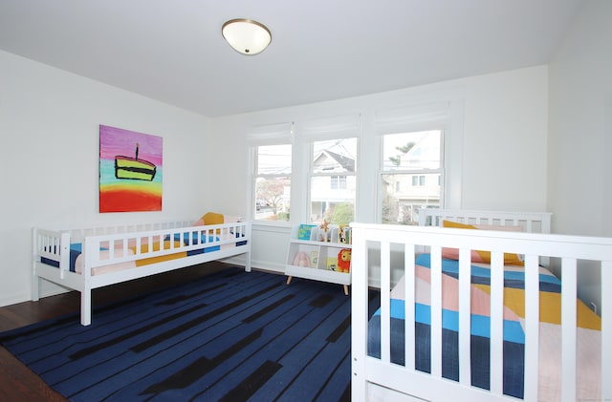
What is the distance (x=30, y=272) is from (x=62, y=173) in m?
0.97

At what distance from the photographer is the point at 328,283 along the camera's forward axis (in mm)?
3340

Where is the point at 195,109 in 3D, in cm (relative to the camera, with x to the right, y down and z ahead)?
(-155, -129, 396)

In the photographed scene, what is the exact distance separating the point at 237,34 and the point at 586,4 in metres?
2.17

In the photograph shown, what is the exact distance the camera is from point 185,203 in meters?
4.04

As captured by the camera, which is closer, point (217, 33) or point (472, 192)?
point (217, 33)

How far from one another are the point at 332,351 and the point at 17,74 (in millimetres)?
3508

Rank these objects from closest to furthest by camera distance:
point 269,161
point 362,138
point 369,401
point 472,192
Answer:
point 369,401
point 472,192
point 362,138
point 269,161

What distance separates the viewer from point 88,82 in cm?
296

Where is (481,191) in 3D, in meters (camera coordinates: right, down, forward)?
(1.70, -0.09, 2.72)

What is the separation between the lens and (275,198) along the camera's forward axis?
13.1 ft

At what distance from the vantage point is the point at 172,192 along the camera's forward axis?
3.85m

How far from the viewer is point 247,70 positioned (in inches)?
106

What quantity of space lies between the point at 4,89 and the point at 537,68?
4.68 metres

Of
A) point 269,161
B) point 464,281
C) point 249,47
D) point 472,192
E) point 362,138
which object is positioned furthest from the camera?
point 269,161

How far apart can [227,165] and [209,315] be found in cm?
246

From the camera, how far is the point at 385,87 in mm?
3031

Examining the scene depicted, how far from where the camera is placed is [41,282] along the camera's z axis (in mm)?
2688

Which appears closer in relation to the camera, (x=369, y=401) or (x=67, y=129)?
(x=369, y=401)

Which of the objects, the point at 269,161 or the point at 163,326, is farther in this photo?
the point at 269,161

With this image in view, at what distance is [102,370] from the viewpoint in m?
1.61

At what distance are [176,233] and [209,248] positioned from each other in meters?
0.40

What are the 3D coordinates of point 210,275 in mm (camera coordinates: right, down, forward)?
(-1205, 945, 3559)
